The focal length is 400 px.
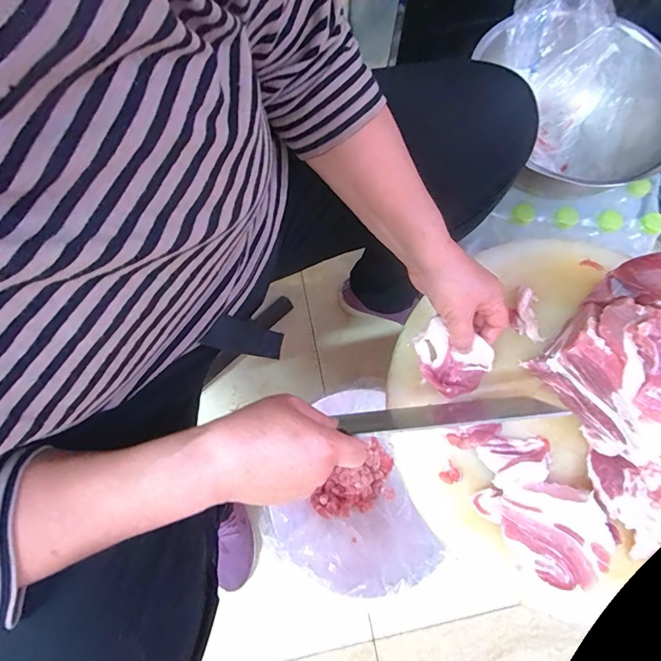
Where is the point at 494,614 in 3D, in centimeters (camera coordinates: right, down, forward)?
(26.4, 45.8, 64.3)

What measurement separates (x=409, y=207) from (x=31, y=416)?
304mm

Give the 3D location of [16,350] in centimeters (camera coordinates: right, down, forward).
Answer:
(-14.3, 0.9, 18.2)

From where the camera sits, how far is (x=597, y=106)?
23.48 inches

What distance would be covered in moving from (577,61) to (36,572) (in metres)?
0.750

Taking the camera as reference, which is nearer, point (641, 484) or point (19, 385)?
point (19, 385)

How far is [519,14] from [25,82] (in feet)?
2.038

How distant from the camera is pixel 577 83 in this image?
52.8cm

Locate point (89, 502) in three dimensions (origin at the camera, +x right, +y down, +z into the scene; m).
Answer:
(-0.148, 0.106, 0.245)

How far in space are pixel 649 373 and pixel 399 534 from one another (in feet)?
1.157

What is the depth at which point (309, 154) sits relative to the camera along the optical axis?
359mm

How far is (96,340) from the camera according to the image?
20.8 cm

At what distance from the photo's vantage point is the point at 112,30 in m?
0.148

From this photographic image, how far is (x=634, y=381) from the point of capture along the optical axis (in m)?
0.350

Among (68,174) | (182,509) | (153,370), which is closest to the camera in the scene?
(68,174)

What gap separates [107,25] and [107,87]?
0.082ft

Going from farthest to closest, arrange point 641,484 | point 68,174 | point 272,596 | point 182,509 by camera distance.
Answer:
point 272,596 → point 641,484 → point 182,509 → point 68,174

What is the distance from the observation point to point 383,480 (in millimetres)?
663

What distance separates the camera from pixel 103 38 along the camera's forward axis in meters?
0.146

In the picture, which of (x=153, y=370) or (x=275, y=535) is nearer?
(x=153, y=370)

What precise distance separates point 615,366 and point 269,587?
23.51 inches

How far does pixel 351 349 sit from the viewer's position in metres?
0.759

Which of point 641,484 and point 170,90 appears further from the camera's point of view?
point 641,484
